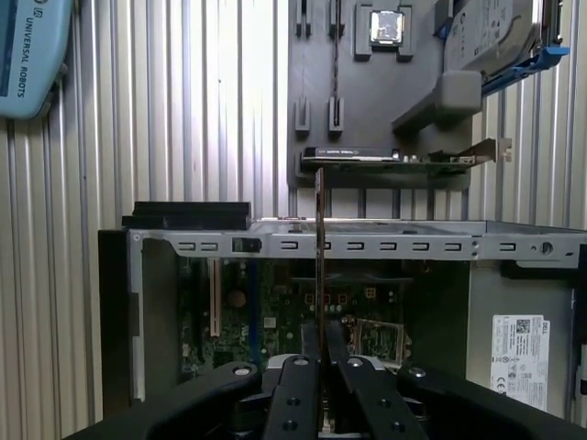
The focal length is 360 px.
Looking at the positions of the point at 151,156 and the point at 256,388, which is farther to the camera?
the point at 151,156

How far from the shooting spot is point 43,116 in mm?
384

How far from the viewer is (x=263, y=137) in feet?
1.320

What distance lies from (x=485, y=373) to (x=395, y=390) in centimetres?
21.3

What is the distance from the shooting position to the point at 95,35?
0.395m

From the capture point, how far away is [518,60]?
27.2 centimetres

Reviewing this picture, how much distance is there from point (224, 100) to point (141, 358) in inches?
10.86

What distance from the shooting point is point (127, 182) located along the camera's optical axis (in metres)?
0.405

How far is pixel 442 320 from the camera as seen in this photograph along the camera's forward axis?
12.12 inches

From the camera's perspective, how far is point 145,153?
403 millimetres

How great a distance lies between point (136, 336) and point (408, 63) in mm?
375

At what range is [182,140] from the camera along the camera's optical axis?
40.2cm

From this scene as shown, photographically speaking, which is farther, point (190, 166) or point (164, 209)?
point (190, 166)

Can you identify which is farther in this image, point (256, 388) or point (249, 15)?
point (249, 15)

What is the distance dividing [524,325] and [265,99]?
322 millimetres

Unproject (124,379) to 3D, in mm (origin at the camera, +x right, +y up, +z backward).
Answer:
(-118, -109, -250)

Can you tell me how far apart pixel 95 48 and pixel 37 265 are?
0.834ft

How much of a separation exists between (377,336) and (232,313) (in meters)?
0.163

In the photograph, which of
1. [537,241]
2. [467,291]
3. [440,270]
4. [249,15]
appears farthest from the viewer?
[249,15]

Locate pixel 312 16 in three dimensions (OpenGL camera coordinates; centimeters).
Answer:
(2.0, 22.5, -39.1)

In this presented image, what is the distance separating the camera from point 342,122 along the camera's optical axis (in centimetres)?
38.2

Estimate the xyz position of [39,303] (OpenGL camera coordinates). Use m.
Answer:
(-0.294, -0.093, -0.415)

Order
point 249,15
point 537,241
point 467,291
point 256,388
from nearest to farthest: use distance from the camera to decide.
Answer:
point 256,388, point 537,241, point 467,291, point 249,15
